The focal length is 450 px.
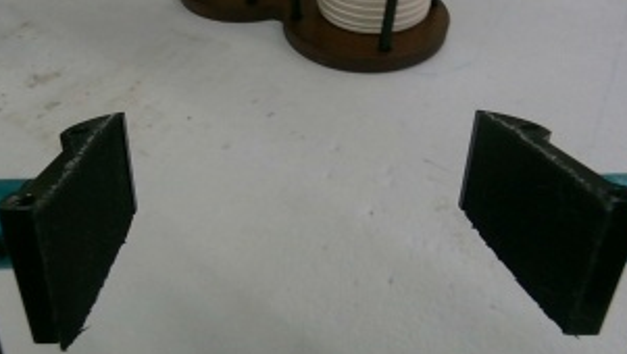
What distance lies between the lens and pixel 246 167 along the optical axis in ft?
0.716

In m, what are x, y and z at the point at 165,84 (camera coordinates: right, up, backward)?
(-0.088, 0.055, -0.260)

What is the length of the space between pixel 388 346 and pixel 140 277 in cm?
9.9

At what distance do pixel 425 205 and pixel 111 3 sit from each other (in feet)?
0.900

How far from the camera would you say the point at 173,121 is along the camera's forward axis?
238 mm

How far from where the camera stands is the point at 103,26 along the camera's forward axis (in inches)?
11.91

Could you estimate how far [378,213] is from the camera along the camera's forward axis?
20.4cm

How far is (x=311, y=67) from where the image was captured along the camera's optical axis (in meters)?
0.273

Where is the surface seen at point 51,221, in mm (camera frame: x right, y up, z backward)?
(-44, -7, -71)

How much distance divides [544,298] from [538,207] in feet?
0.056

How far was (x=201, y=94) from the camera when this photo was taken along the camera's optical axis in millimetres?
254

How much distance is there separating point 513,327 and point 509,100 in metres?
0.133

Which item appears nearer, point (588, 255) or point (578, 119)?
point (588, 255)

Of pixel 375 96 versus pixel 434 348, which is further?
pixel 375 96

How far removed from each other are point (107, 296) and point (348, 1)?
0.678 feet

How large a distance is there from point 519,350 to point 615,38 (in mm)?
234

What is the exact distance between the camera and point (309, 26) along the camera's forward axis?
0.285 m

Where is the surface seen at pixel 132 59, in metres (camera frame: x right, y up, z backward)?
(-0.115, 0.075, -0.275)

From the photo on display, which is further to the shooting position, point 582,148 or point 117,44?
point 117,44

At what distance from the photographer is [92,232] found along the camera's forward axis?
0.283 feet

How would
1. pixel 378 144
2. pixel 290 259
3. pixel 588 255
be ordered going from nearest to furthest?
pixel 588 255, pixel 290 259, pixel 378 144

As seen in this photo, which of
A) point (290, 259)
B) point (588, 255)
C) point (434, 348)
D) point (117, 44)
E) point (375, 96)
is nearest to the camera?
point (588, 255)

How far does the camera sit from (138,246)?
0.186 m
